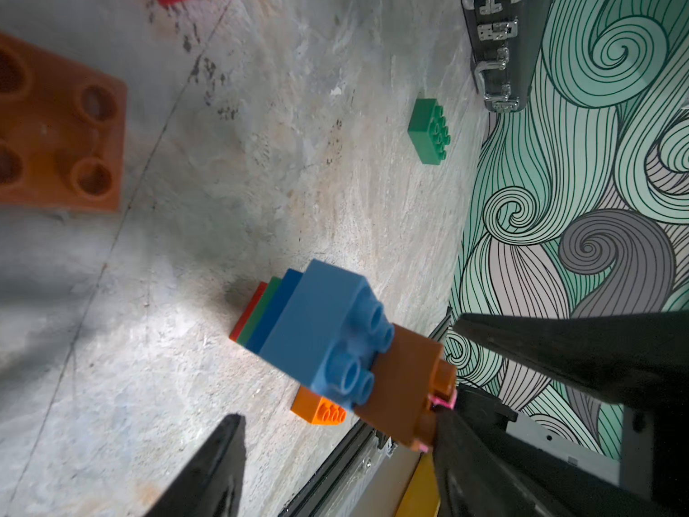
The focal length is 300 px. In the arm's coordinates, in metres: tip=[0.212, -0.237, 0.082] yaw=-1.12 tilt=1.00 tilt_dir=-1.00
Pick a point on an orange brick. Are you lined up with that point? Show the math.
Orange brick: pixel (24, 139)
Spot straight below the gripper: (189, 337)
Offset right in the image ≈ -0.037 m
Offset up in the image ≈ 0.079 m
Image right, in the arm's axes = (cos(yaw), sin(yaw)) = (cos(-1.12), sin(-1.12)) = (0.436, -0.900)
Image up, in the arm's axes = (-sin(yaw), cos(yaw)) = (0.900, 0.436)
Move = offset right · image right + offset up · image up = -0.037 · (0.436, -0.900) + 0.079 · (0.900, 0.436) = (0.055, 0.068) m
Target = tip + move = (0.212, -0.237) + (0.055, 0.068) = (0.267, -0.169) m
Length of the move = √(0.055² + 0.068²) = 0.087 m
Lined up (within 0.02 m)? 0.087 ≥ 0.02, so no
